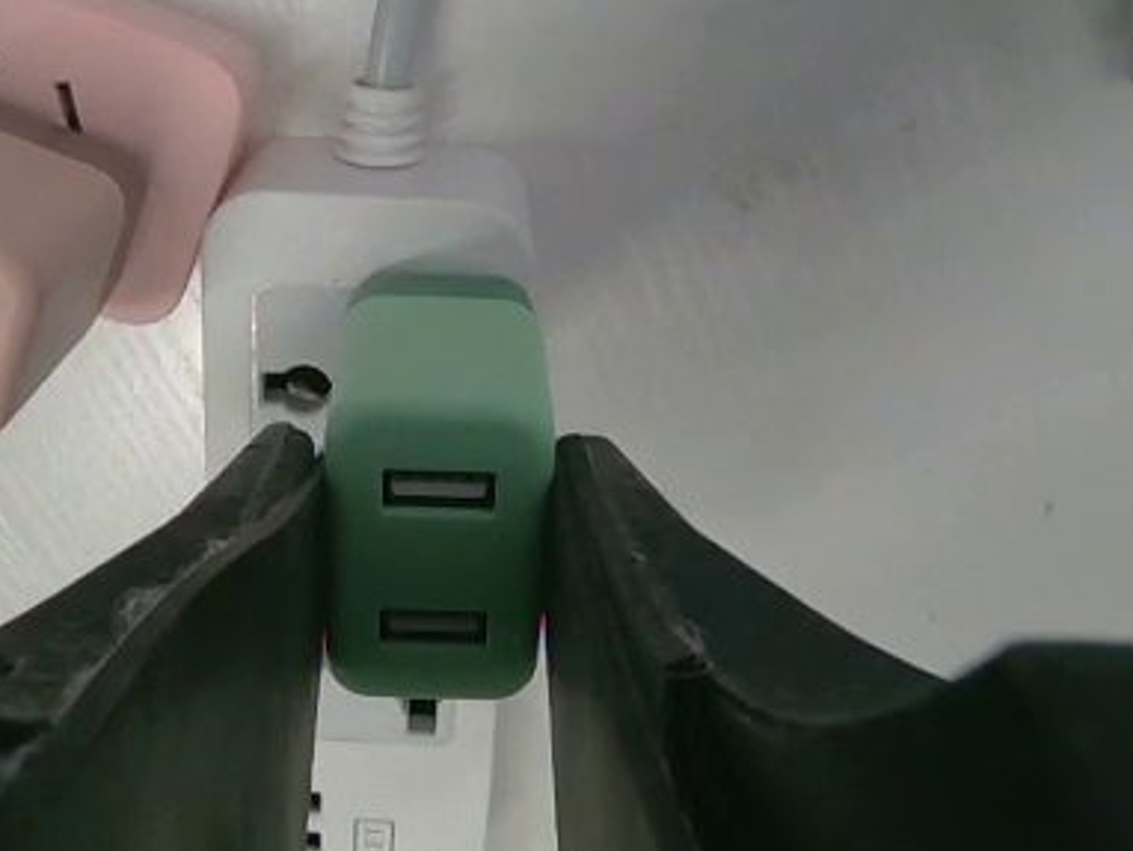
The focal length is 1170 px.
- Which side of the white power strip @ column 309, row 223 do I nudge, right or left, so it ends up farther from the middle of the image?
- Right.
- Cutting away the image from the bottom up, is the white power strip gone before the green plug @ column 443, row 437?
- No.
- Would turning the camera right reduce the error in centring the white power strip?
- No.
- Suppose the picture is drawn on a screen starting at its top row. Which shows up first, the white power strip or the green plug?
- The white power strip.
